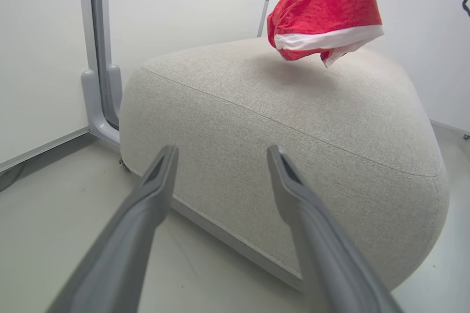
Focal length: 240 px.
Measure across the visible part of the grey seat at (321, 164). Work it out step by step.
True size ≈ 56.1 cm
Edge pixels: (120, 161), (444, 166)
Apparent size = √((444 − 120)² + (166 − 161)²) = 324 px
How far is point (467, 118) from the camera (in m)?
1.220
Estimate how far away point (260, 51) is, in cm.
53.1
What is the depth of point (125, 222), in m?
0.066
